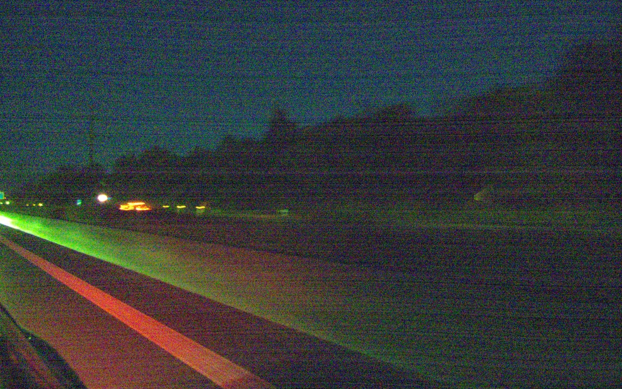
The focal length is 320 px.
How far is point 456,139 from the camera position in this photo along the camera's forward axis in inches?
1111

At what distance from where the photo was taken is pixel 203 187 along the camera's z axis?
5225 centimetres

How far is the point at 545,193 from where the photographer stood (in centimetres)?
2135

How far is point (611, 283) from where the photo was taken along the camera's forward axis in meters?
2.27

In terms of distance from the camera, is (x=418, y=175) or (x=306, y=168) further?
(x=306, y=168)

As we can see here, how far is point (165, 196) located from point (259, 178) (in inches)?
986

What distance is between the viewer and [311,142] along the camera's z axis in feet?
113

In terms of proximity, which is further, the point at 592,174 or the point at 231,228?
the point at 592,174

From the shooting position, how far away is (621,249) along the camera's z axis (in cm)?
243

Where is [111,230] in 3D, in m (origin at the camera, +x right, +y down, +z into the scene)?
(-4.93, 0.92, 8.18)

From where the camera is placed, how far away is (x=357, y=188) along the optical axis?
105 feet

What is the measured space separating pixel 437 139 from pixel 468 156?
10.1ft

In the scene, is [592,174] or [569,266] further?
[592,174]

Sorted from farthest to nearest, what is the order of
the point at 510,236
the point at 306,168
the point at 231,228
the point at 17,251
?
the point at 306,168 → the point at 17,251 → the point at 231,228 → the point at 510,236

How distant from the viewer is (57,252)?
31.5 feet

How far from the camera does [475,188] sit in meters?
25.3

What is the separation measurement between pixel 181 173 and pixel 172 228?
204 ft

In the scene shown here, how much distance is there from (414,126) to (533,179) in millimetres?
11100

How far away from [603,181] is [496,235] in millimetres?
20994

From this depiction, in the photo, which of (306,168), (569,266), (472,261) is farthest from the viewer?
(306,168)

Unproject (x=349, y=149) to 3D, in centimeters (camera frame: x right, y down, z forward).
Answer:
(448, -443, 3361)

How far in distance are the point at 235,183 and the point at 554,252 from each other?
44733 millimetres

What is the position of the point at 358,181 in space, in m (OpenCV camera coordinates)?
(5.34, -1.19, 33.06)
